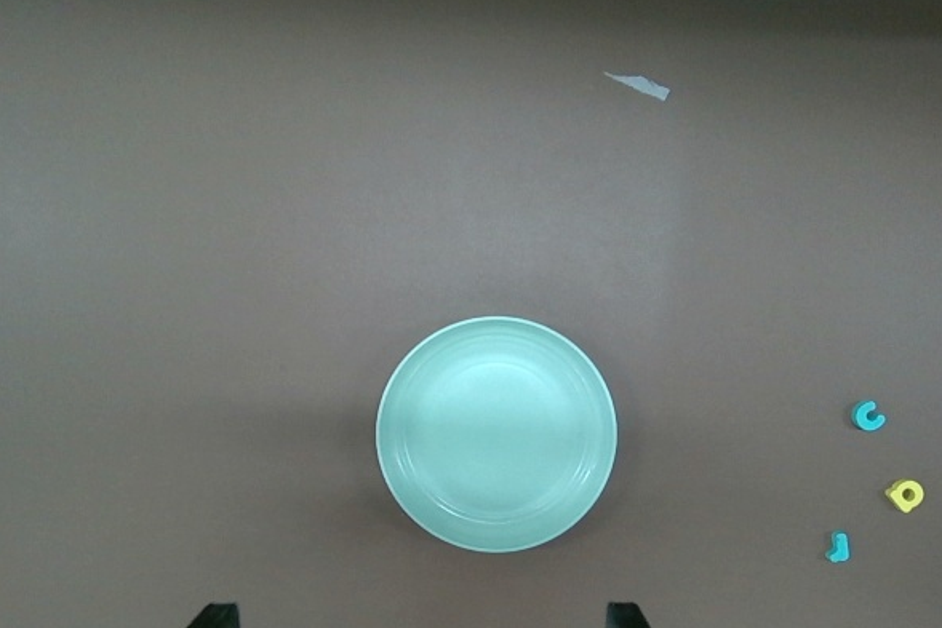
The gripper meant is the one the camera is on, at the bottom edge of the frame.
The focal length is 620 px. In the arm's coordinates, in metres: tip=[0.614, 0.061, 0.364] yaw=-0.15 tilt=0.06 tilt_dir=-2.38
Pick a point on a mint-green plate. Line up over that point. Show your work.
Mint-green plate: at (496, 416)
Going straight down, the gripper lands at: (466, 398)
Error right in the image ~ 0.025 m
Error up in the image ~ -0.015 m
Image right, in the arm's axes = (cos(yaw), sin(yaw)) = (cos(-0.15), sin(-0.15)) = (0.989, -0.149)
Image up, in the arm's axes = (-sin(yaw), cos(yaw)) = (0.149, 0.989)
Move = error right * image right + error up * image up = 0.025 * (0.989, -0.149) + (-0.015) * (0.149, 0.989) = (0.022, -0.019) m
Goal = tip + move = (0.614, 0.061) + (0.022, -0.019) = (0.636, 0.042) m
Distance to move = sqrt(0.022**2 + (-0.019)**2) = 0.029 m
Lined up before moving (within 0.02 m)? 0.029 >= 0.02, so no
